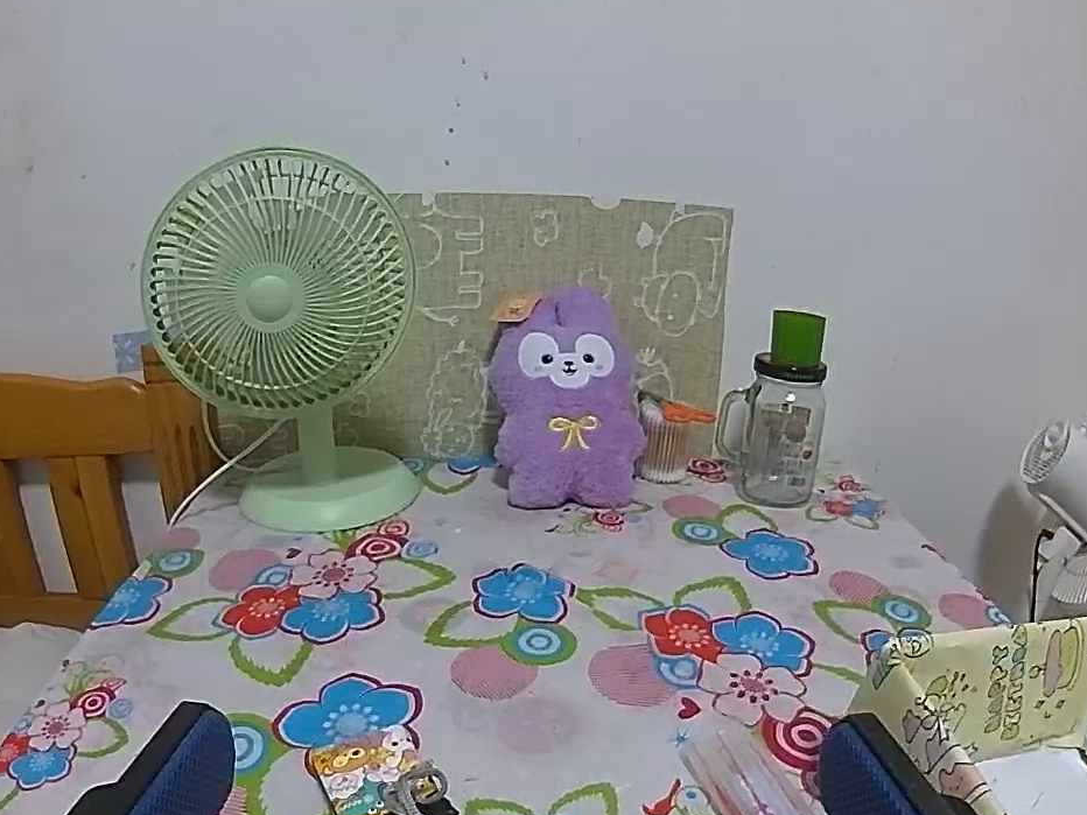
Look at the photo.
[request] If the green fan located at (280, 260) stays put, which way does the purple plush located at (572, 434) go to reach it, right or left?
[reply] left
[request] Is the purple plush located at (572, 434) broader than 20 centimeters?
[reply] Nope.
[request] Which way, up or down in the image, would the green fan located at (280, 260) have to slide to end up at the purple plush located at (572, 434)?
[reply] down
